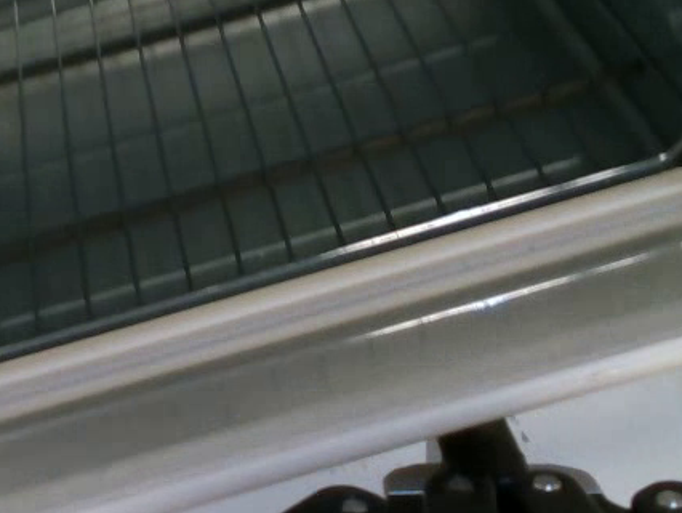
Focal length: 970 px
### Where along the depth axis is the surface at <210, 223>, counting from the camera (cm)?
44.9 centimetres.

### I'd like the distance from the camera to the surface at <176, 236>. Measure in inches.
17.6 inches.

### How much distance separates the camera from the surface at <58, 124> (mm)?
507 millimetres.

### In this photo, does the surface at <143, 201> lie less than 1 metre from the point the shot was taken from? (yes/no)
Yes.

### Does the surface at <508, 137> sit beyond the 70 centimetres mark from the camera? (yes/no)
No.

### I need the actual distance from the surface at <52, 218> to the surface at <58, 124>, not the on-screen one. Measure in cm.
6.8 centimetres.

